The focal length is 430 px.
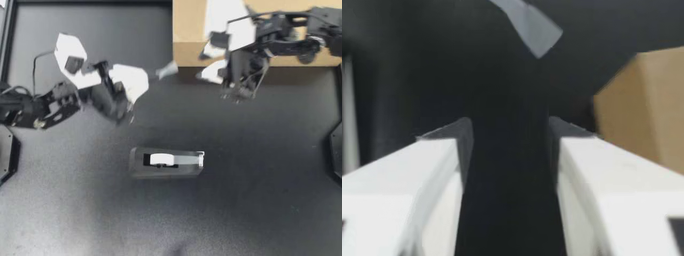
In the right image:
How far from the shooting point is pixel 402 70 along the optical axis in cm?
37.7

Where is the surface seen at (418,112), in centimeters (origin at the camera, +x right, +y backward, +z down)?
(-8.3, -37.4, -1.4)

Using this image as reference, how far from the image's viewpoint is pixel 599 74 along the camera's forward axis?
387 mm

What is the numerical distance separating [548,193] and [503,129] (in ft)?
0.221

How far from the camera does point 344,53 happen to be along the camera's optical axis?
14.67 inches

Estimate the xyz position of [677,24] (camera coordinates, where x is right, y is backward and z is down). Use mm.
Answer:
(151, -401, -95)

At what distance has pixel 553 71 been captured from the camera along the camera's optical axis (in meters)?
0.386

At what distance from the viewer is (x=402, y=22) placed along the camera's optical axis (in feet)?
1.254

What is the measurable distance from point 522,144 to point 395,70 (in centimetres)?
12.9

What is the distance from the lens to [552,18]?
1.288ft

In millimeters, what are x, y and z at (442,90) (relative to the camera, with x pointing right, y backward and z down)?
(-62, -377, -33)

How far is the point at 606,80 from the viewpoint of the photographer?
386 mm

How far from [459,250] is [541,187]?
3.44 inches

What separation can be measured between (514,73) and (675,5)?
0.164 metres

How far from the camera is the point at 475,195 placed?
14.38 inches

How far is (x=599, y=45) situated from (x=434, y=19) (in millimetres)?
150

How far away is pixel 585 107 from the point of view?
1.251 ft

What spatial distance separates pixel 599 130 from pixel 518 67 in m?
0.090
